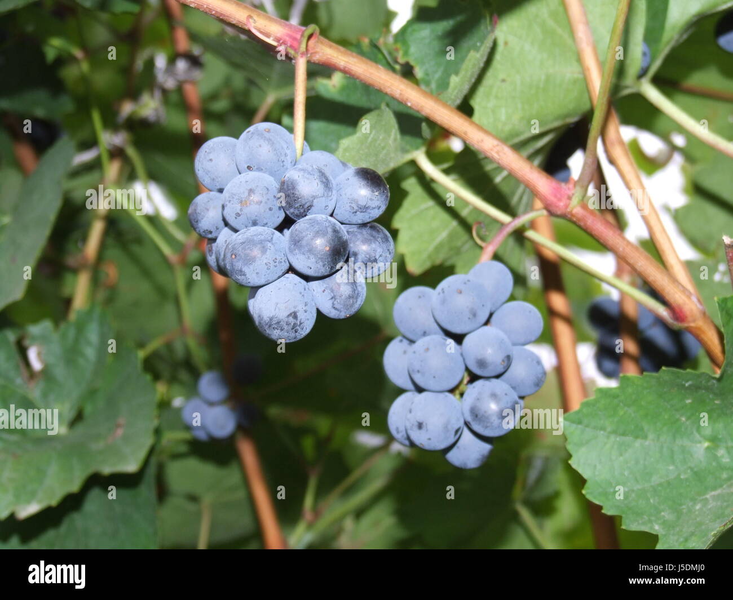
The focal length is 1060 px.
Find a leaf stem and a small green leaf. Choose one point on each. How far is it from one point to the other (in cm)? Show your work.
Leaf stem: at (535, 236), depth ≈ 25.1 cm
Small green leaf: at (374, 143), depth ≈ 24.8 cm
Gap in the image plane ≈ 4.4 cm
Depth gap = 25.1 − 24.8 = 0.3 cm
Total distance = √(gap in the image plane² + depth gap²) = √(4.4² + 0.3²) = 4.4 cm
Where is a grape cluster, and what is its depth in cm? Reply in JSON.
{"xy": [290, 227], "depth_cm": 23.2}
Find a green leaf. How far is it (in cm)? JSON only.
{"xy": [455, 217], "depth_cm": 28.7}
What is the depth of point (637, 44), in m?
0.28
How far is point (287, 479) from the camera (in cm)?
40.9
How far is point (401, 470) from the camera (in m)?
0.38
